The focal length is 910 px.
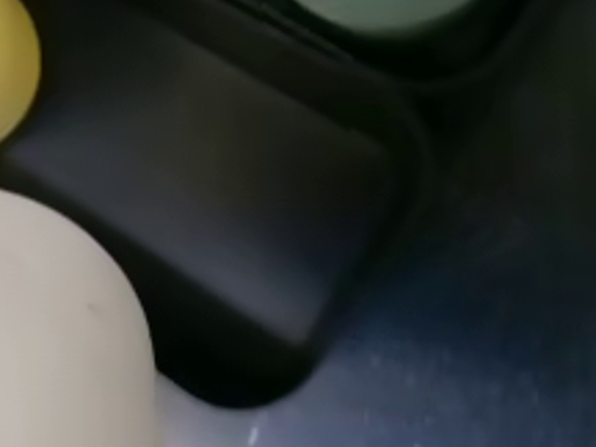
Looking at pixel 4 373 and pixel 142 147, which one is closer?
pixel 4 373

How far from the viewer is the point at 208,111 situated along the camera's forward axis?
266mm

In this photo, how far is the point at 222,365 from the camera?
0.260m

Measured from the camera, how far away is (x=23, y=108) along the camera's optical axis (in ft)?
0.873

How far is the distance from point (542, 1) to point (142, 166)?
4.65 inches

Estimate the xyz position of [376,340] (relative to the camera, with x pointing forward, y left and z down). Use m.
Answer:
(0.257, -0.021, 0.033)

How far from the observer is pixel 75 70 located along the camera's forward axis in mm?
271

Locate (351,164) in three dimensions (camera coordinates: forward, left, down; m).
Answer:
(0.261, -0.014, -0.016)

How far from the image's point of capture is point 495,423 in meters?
0.252

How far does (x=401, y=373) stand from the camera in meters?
0.256

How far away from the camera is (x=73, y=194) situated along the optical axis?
0.268 m

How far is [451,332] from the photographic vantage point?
0.837 feet

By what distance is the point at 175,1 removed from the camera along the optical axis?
26.6cm

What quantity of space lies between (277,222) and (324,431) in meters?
0.061

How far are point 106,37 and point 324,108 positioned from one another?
69 millimetres

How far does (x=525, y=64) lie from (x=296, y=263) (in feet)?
0.265

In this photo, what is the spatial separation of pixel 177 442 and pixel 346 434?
0.161ft

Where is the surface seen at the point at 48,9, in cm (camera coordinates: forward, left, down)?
(27.3, 7.6, -6.5)

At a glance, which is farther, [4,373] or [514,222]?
[514,222]

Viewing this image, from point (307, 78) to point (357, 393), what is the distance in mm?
89
